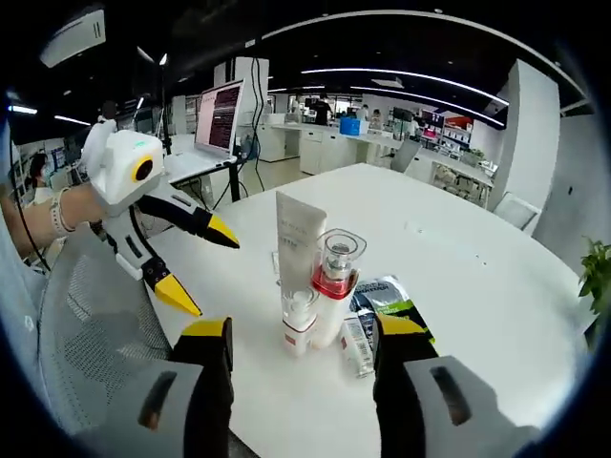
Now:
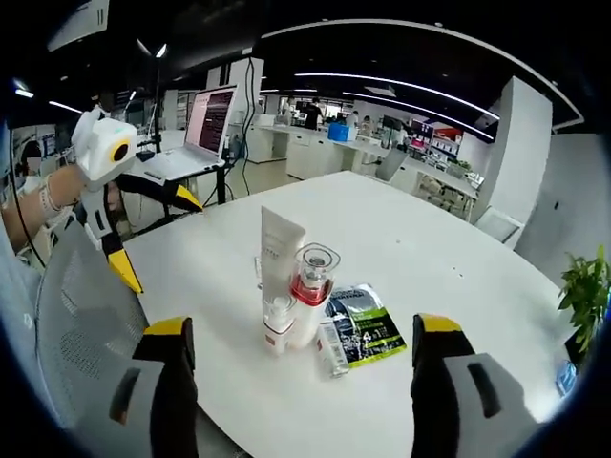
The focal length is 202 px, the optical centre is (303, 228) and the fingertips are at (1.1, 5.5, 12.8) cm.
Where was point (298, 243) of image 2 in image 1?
[319, 229]
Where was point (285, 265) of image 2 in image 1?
[306, 255]
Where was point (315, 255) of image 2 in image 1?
[338, 241]
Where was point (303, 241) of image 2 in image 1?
[324, 227]
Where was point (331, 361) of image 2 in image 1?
[357, 359]
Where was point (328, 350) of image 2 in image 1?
[353, 348]
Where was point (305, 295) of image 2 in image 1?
[328, 287]
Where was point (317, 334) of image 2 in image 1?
[341, 331]
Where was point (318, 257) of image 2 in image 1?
[342, 243]
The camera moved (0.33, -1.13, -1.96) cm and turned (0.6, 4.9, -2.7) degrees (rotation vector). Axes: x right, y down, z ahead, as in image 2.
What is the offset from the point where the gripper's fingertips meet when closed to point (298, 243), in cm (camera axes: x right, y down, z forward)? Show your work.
Same point in image 1: (319, 229)
Lens distortion: small
With the camera's turn undone = (319, 229) rotated by (-0.6, -4.9, 2.7) degrees = (302, 231)
Shift in y = 231 − 243 = -12 px
Pixels from centre = 231 − 228 = 3 px
Depth = (focal length × move down − pixels from centre × move ahead) / shift = (202 × (-1.13) − 3 × (-1.96)) / (-12) = (-228.26 − (-5.88)) / (-12) = -222.38 / (-12) = 18.5 cm
Right of the camera = (x − centre x) × depth / focal length = (298 − 303) × 18.5 / 202 = -0.5 cm
Down from the camera = (y − centre y) × depth / focal length = (243 − 228) × 18.5 / 202 = 1.4 cm
Offset = (right, down, depth) − fingertips = (-0.5, 1.4, 18.5) − (1.1, 5.5, 12.8) = (-1.6, -4.1, 5.7) cm
Would the fingertips close on that exact spot? no
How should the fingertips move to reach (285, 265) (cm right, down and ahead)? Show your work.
Same point in image 1: (306, 255)
Lens distortion: small
With the camera's turn undone = (306, 255) rotated by (-0.6, -4.9, 2.7) degrees = (287, 257)
Shift in y = 257 − 265 = -8 px, too small to triangulate
Estimated depth ≈ 20.9 cm
Right of the camera = (x − centre x) × depth / focal length = (285 − 303) × 20.9 / 202 = -1.9 cm
Down from the camera = (y − centre y) × depth / focal length = (265 − 228) × 20.9 / 202 = 3.8 cm
Offset = (right, down, depth) − fingertips = (-1.9, 3.8, 20.9) − (1.1, 5.5, 12.8) = (-3.0, -1.7, 8.1) cm
Would the fingertips close on that exact spot? no
